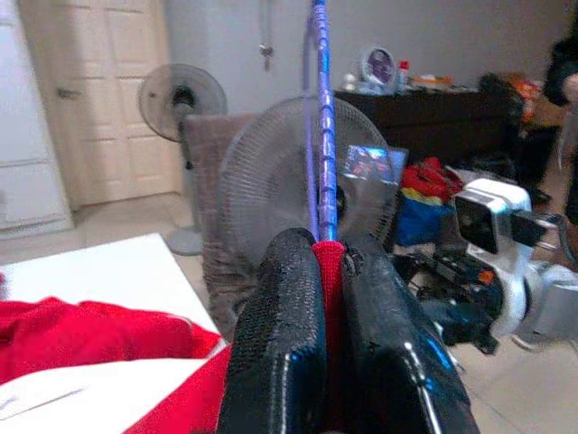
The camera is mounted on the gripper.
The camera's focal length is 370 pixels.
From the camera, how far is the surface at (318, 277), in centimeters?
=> 7.2 centimeters
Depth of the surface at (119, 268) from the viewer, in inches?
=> 24.1 inches
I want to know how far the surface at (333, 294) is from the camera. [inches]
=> 3.1 inches
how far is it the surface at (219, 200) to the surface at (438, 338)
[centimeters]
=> 74.3 centimeters
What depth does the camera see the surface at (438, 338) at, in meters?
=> 0.061 meters
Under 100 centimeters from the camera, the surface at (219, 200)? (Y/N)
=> Y
